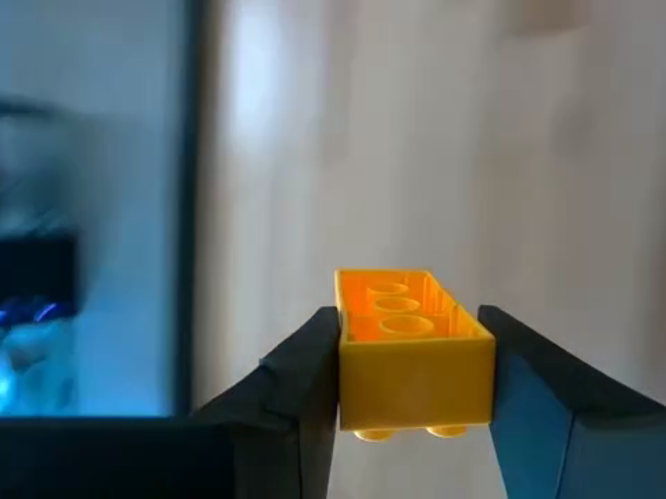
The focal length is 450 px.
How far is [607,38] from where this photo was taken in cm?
19.3

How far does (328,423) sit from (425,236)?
0.19 m

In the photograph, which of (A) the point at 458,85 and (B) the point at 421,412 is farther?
(A) the point at 458,85

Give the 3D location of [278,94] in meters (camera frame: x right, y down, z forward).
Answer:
(-0.038, -0.111, 0.326)

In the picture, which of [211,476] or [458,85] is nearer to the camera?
[211,476]

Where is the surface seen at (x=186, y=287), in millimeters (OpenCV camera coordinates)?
(-129, 34, 410)

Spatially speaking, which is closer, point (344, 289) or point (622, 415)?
point (622, 415)

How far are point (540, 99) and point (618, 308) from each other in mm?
107

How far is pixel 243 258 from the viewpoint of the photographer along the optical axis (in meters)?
0.36

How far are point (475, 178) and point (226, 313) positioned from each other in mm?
234

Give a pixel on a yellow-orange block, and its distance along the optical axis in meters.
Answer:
(411, 356), 0.083 meters

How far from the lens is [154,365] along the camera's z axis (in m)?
0.45

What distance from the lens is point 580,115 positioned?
201 mm

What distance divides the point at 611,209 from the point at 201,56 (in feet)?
1.08

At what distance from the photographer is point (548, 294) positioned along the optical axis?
0.703 ft

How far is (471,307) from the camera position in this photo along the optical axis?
241 millimetres

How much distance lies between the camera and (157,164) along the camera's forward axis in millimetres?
428

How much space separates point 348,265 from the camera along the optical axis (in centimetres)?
29.3
